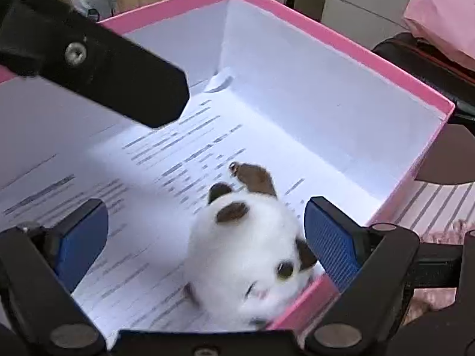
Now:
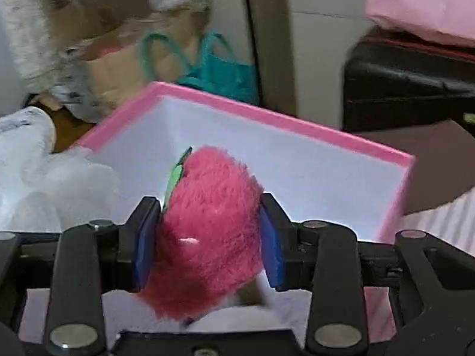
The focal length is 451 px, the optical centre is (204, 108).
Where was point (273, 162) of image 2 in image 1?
[320, 85]
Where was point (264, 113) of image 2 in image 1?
[328, 32]
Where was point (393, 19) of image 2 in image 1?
[426, 29]
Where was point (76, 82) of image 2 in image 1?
[99, 0]
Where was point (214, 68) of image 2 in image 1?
hidden
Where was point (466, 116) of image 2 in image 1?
hidden
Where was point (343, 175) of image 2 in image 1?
[384, 110]
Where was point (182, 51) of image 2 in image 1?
hidden
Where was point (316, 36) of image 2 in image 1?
[345, 26]
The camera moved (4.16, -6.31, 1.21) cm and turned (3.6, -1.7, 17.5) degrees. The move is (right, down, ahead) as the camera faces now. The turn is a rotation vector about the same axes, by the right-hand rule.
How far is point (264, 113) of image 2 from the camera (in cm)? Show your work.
Same point in image 1: (328, 32)
Lens distortion: too large to triangulate
Depth by eye ~ 29.8 cm
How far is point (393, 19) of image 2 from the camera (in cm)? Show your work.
Same point in image 1: (426, 29)
Lens distortion: too large to triangulate
Depth by eye ~ 75.4 cm
